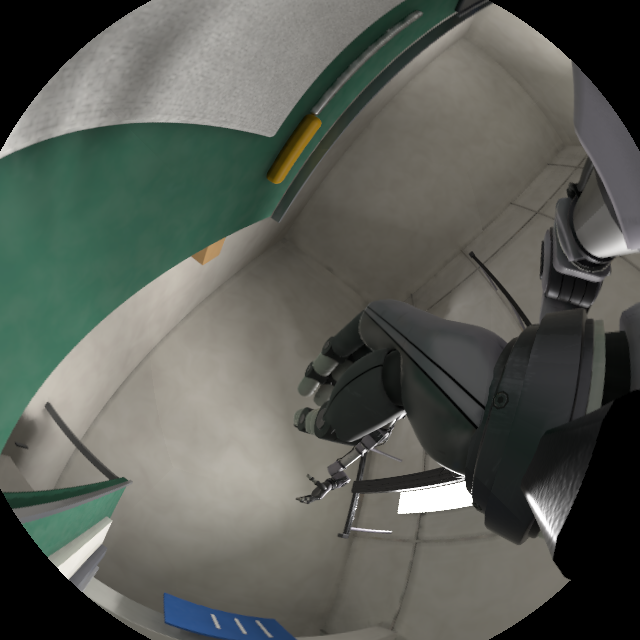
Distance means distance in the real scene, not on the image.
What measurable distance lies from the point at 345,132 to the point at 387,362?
4008mm

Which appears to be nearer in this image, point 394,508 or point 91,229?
point 91,229

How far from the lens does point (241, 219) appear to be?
42.4 cm

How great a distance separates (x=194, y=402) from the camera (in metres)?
2.020

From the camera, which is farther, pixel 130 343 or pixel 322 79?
pixel 130 343

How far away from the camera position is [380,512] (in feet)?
6.383

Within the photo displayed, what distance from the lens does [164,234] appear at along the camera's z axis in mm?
222

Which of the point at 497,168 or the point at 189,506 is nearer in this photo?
the point at 189,506

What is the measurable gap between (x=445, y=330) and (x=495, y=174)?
5594mm

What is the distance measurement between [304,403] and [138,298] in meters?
2.387

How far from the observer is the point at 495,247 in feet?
10.100

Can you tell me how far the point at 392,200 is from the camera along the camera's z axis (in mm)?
4005

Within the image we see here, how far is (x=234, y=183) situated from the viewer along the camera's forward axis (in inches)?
11.41

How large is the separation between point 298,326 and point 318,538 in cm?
324.1

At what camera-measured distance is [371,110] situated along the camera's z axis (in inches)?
97.94

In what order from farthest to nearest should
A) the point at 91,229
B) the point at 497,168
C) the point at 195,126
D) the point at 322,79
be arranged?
the point at 497,168
the point at 322,79
the point at 195,126
the point at 91,229

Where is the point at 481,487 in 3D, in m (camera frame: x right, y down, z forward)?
(0.036, 0.037, 0.028)

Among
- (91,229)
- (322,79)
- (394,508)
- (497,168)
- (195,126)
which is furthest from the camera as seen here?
(497,168)

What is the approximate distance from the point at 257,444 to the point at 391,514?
74.17 inches

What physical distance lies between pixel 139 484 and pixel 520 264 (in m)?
5.596

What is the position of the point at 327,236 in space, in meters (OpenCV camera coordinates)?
(0.178, -1.979, 4.908)

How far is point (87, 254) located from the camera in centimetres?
11.4

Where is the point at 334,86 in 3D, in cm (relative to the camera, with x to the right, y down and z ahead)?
(2.5, -40.7, 22.2)
